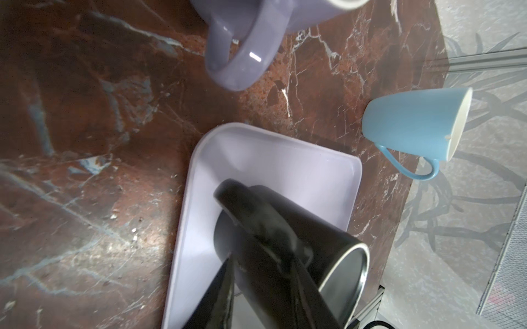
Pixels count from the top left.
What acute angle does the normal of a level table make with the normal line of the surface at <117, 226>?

Approx. 0°

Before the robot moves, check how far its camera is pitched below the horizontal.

Approx. 49°

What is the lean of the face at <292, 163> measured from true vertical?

Approx. 89°

